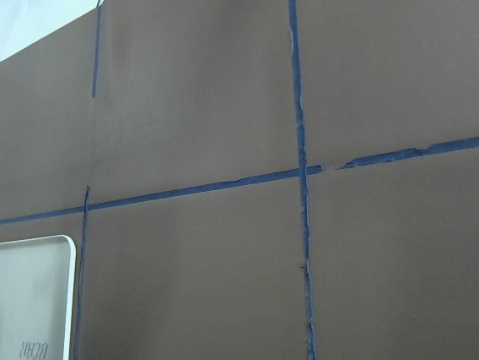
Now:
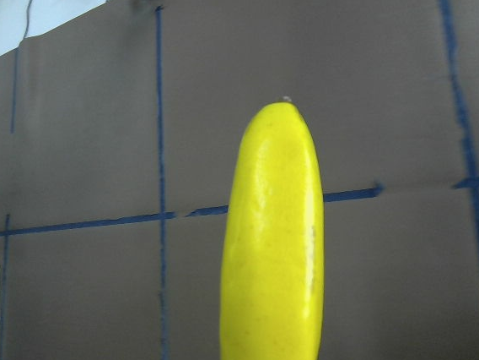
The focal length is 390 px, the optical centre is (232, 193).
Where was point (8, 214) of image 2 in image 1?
[88, 186]
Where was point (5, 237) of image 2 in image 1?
[84, 212]
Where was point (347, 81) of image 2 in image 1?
out of view
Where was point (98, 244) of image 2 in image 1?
[210, 212]
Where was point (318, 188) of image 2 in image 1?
out of view
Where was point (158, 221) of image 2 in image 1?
[298, 178]
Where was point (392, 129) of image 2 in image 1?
out of view
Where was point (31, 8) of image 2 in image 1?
out of view
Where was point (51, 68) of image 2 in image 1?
[142, 23]
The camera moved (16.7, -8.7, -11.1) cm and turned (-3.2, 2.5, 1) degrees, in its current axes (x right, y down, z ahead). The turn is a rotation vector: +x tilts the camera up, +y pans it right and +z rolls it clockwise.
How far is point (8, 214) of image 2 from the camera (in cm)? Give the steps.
Same point in image 1: (88, 186)
Lens distortion: small
Without the rotation = (88, 186) rotated by (3.2, -2.5, -1) degrees = (68, 167)
Shift in x = 68 - 8 = 60 px
Pixels from centre = 68 - 232 = -164 px
Depth = (focal length · move right - pixels from centre · move ahead) / shift = (390 · 16.7 - (-164) · (-11.1)) / 60 = (6513 - 1820.4) / 60 = 4692.6 / 60 = 78.2 cm
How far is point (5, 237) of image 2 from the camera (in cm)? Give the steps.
Same point in image 1: (84, 212)
Lens distortion: small
Without the rotation = (84, 212) rotated by (3.2, -2.5, -1) degrees = (65, 193)
Shift in x = 65 - 5 = 60 px
Pixels from centre = 65 - 232 = -167 px
Depth = (focal length · move right - pixels from centre · move ahead) / shift = (390 · 16.7 - (-167) · (-11.1)) / 60 = (6513 - 1853.7) / 60 = 4659.3 / 60 = 77.7 cm
